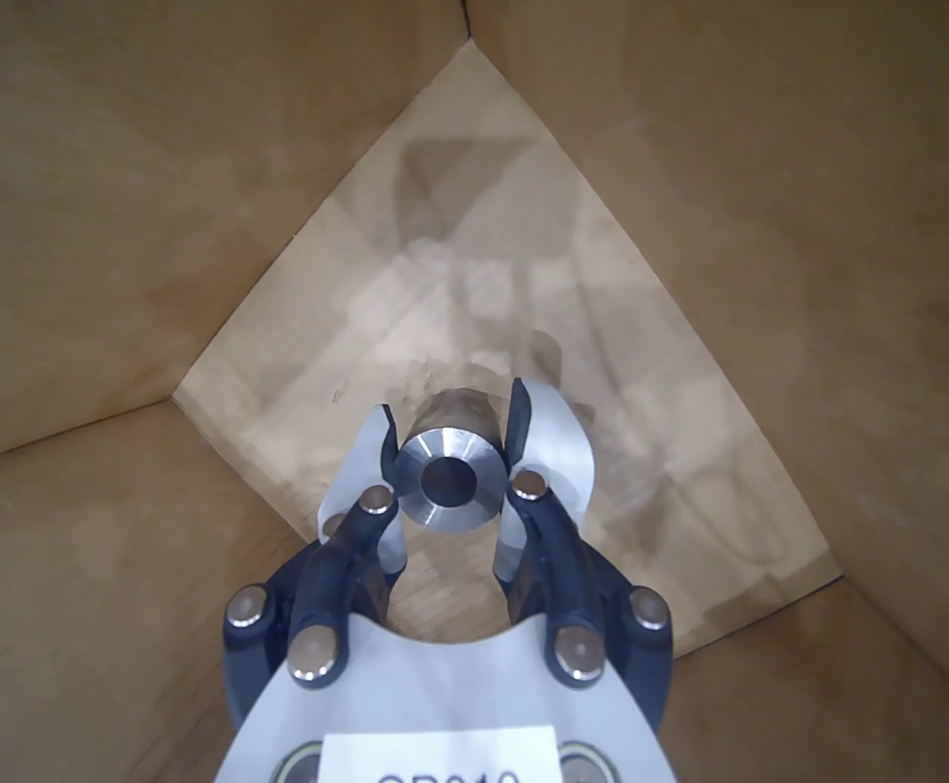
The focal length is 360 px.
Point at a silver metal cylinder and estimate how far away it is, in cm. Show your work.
Location: (449, 463)
Opposite edges: (396, 460), (503, 460)
Size in pixels = 503 - 396 = 107 px
Physical size ≈ 3.3 cm
Depth = focal length · physical size / size in pixels = 360 · 3.3 / 107 = 11.1 cm
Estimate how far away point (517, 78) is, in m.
0.121
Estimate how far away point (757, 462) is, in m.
0.152
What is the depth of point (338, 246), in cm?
15.7
